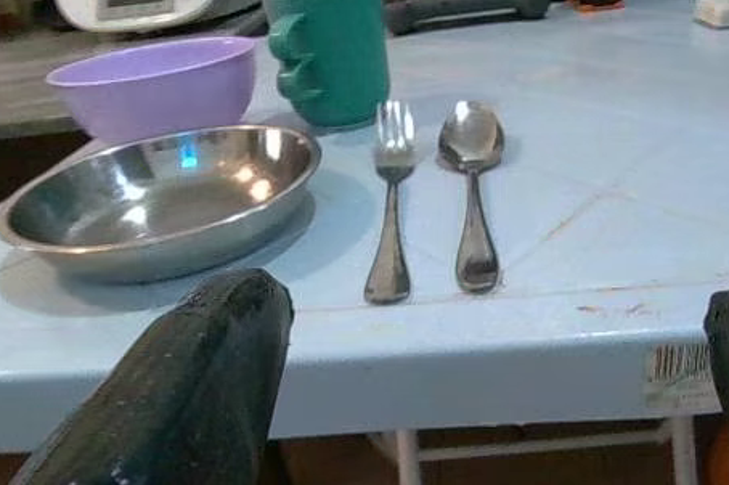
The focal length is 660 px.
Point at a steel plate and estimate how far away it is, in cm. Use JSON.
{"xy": [161, 201], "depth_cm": 37.5}
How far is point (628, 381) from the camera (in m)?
0.24
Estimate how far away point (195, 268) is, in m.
0.30
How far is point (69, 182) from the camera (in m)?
0.36
